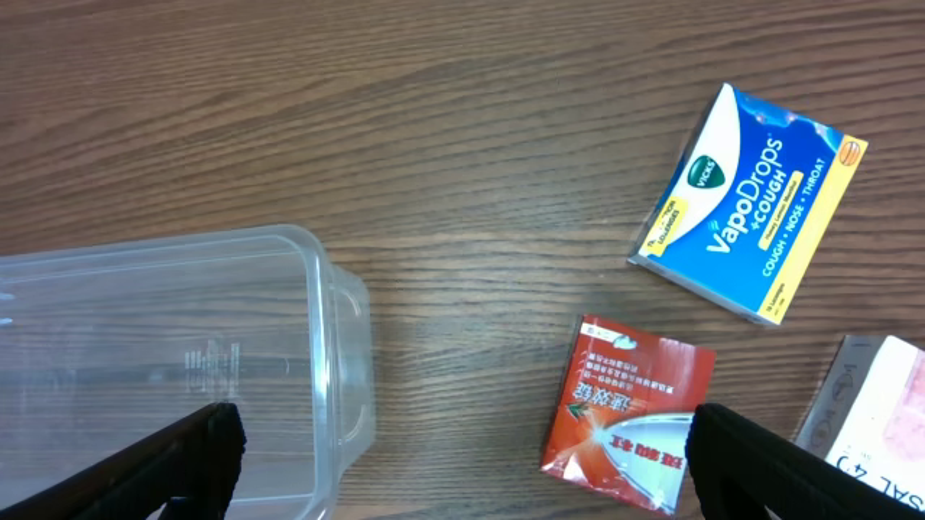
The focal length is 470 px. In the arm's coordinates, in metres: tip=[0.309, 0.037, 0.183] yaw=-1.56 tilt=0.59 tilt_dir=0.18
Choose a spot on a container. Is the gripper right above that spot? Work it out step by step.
Container: at (155, 327)
Where the gripper would land: (494, 362)
Error right in the picture: about -0.232 m
Error up in the picture: about 0.019 m
Picture right, in the arm's axes = (cos(yaw), sin(yaw)) = (cos(-1.56), sin(-1.56)) = (0.011, -1.000)
Picture up, in the arm's axes = (-sin(yaw), cos(yaw)) = (1.000, 0.011)
Move = error right * picture right + error up * picture up = -0.232 * (0.011, -1.000) + 0.019 * (1.000, 0.011) = (0.016, 0.232) m
Target = tip + move = (0.309, 0.037) + (0.016, 0.232) = (0.325, 0.269) m
Distance to move = sqrt(0.016^2 + 0.232^2) = 0.233 m
Lined up (within 0.02 m)? 0.233 >= 0.02, so no
